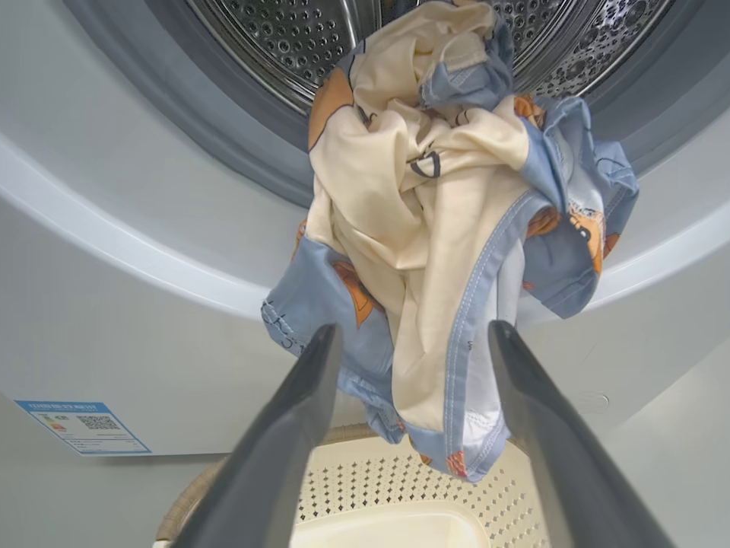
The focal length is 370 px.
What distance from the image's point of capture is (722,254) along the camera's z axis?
187mm

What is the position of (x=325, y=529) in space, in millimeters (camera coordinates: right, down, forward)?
(-33, 219, 325)

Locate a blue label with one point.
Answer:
(83, 426)

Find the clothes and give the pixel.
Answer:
(439,229)

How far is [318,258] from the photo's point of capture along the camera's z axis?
176 mm

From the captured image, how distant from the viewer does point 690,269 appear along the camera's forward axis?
19.6cm

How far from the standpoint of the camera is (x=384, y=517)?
0.332 meters

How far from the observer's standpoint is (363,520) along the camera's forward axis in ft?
1.085

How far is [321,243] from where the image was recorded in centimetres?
17.3

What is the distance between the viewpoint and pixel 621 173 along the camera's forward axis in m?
0.161

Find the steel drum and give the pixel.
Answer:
[280,39]

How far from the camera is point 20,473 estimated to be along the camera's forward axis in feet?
1.085
